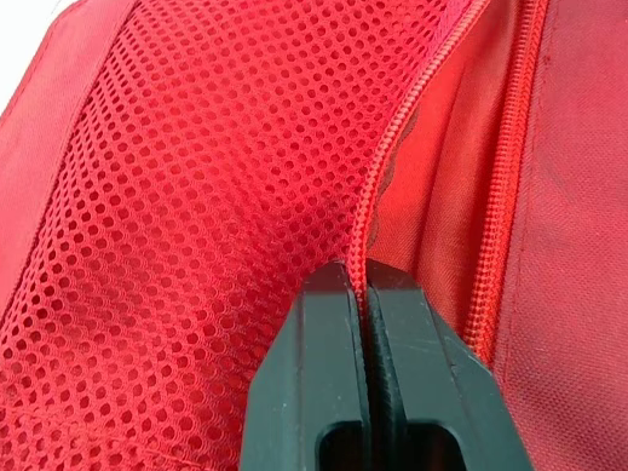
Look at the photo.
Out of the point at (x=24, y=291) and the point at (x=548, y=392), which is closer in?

point at (x=548, y=392)

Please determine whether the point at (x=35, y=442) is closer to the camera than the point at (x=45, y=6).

yes

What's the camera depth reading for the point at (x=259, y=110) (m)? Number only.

0.118

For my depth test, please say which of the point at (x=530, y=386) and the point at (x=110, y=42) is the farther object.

point at (x=110, y=42)

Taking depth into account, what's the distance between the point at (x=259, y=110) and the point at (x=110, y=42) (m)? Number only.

0.055

